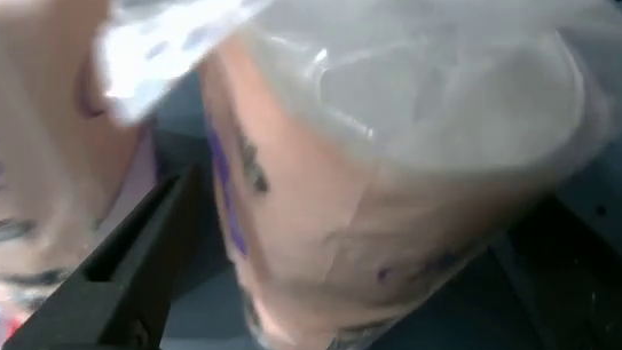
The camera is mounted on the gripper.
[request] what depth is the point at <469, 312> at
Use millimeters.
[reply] Approximately 234 millimeters.
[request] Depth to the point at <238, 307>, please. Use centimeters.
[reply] Approximately 21.5 centimeters.
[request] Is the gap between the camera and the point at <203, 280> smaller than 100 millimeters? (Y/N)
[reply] N
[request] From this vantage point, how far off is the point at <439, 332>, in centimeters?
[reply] The depth is 22.7 centimeters.
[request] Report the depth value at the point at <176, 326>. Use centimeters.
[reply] 20.6 centimeters, roughly.
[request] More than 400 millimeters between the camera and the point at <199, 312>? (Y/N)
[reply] N
